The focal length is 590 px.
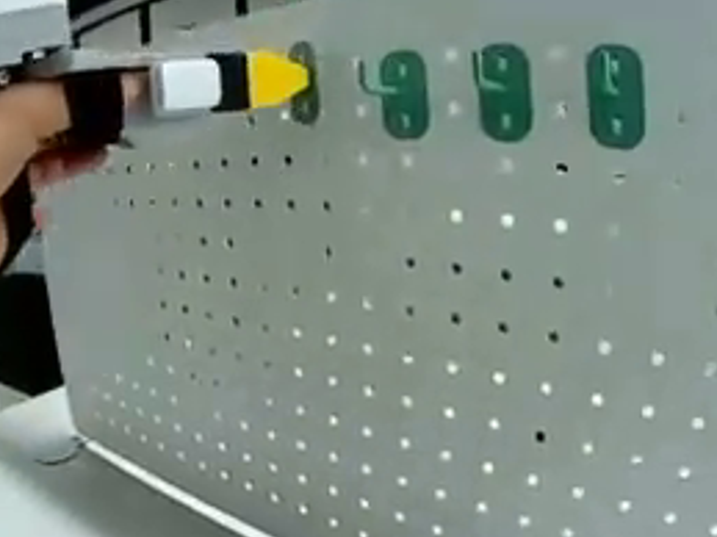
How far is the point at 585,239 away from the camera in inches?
9.77

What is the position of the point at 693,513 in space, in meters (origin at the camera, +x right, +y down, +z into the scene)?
(0.169, 0.109, 0.233)

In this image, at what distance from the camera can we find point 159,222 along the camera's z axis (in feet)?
1.329

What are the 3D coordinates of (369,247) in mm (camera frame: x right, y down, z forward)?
(6, -11, 313)

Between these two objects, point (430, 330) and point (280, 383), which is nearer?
point (430, 330)

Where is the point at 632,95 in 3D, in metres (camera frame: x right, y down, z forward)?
(0.119, -0.075, 0.224)

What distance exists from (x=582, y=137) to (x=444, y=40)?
0.258 ft

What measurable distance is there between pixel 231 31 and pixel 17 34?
0.584 feet

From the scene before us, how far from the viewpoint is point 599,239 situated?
24.5cm

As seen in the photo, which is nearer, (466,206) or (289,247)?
(466,206)

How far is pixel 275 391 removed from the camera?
0.371 metres

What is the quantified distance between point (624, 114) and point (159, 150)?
300 mm

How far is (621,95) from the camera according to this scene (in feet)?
0.743

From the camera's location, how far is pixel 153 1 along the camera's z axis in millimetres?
4223

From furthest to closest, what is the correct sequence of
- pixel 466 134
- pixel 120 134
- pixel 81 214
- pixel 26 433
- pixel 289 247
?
pixel 26 433, pixel 81 214, pixel 289 247, pixel 466 134, pixel 120 134

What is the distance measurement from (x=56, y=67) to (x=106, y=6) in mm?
5247

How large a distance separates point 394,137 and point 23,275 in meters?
2.736

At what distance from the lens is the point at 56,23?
17.9 centimetres

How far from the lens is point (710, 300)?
22.0cm

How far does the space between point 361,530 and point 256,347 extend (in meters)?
0.139

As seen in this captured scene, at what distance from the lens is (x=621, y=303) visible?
244 mm

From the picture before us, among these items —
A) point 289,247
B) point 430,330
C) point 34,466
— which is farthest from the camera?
point 34,466

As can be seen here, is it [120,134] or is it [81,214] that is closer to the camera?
[120,134]
